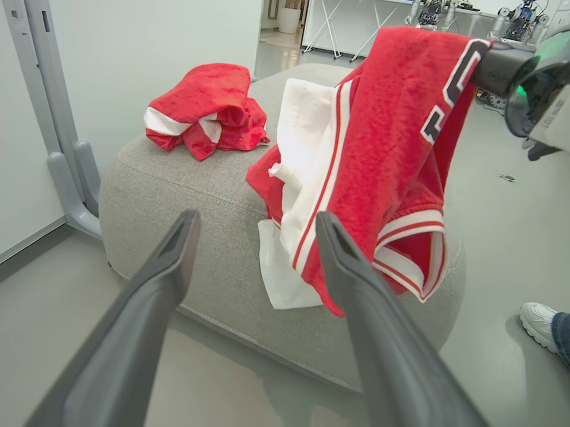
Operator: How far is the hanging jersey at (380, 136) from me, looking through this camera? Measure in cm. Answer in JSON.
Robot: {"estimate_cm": 20.7}
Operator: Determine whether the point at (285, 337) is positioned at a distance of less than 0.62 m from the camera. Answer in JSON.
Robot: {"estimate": true}
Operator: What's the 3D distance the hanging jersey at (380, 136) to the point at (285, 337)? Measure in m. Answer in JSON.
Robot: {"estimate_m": 0.312}
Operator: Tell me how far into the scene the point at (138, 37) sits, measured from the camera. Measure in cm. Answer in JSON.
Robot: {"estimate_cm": 65.8}
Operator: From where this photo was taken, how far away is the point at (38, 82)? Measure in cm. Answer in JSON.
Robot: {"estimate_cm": 47.9}
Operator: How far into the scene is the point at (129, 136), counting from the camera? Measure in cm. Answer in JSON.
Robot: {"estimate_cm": 74.0}
